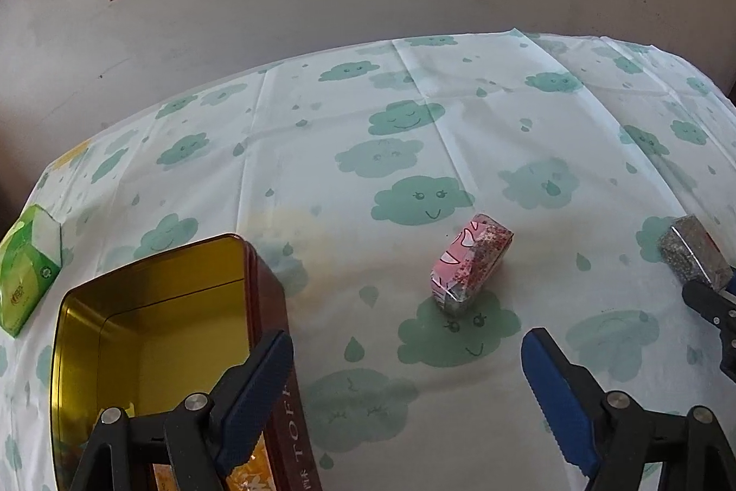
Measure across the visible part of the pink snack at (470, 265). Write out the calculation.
Actual span ≈ 2.5 cm
Edge pixels: (446, 249), (487, 278)
Apparent span = √((487 - 446)² + (278 - 249)²) = 50 px
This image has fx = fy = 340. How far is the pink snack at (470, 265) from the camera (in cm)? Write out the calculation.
Distance from the camera = focal length · actual span / apparent span = 340 · 2.5 / 50 = 17.0 cm
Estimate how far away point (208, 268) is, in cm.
17.3
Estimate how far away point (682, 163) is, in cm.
24.4
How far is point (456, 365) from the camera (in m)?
0.17
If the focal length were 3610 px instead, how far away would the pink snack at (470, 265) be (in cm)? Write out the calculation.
Distance from the camera = focal length · actual span / apparent span = 3610 · 2.5 / 50 = 180.5 cm
